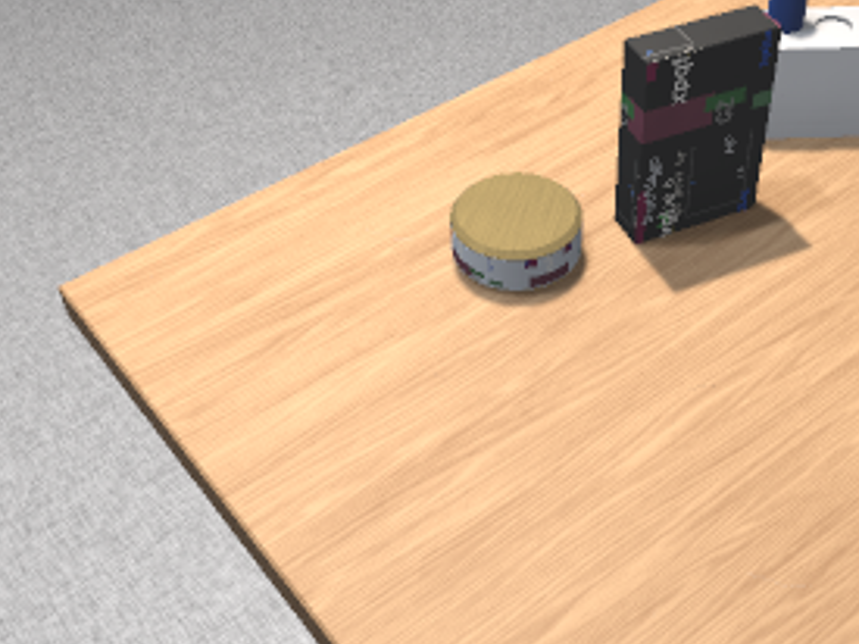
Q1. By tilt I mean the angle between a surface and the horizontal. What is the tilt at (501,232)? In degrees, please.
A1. 1

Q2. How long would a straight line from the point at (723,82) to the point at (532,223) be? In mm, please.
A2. 146

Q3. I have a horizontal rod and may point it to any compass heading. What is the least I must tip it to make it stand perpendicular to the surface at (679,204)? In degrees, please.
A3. 0

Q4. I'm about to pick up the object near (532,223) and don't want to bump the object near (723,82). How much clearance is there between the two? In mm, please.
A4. 30

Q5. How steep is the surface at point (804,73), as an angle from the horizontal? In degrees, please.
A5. 90

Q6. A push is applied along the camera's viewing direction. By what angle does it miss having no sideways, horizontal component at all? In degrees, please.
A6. 45

